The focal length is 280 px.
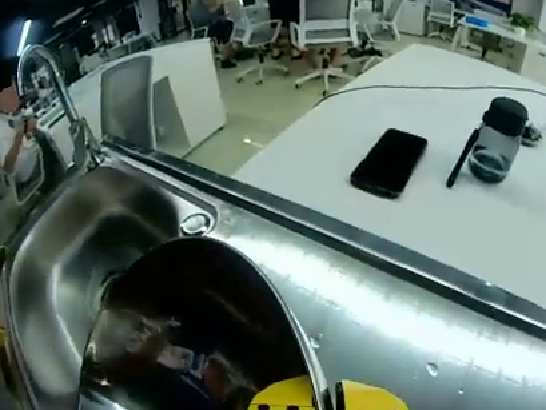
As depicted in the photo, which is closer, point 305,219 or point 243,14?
point 305,219

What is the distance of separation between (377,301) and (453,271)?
7.5 cm

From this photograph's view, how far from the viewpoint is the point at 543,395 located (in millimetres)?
107

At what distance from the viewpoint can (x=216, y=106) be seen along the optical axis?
205.7cm

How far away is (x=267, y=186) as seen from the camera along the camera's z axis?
16.27 inches

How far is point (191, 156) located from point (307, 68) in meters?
1.768

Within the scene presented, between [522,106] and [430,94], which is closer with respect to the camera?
[522,106]

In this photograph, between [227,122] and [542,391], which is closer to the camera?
[542,391]

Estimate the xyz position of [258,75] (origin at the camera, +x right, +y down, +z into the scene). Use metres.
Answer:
(-0.228, -1.478, 3.014)

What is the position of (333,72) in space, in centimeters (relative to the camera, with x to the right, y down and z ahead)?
(51.9, -130.6, 251.9)

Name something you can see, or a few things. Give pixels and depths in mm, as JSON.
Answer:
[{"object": "steel bowl", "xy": [194, 359], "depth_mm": 156}]

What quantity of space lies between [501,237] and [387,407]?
1.092 ft

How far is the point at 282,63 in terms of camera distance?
3.217 metres

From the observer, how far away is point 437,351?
0.171m

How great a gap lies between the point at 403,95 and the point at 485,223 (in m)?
0.394

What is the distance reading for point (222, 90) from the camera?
2.891 meters

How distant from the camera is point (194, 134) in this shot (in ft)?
6.469

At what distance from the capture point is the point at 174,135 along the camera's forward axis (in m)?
1.967
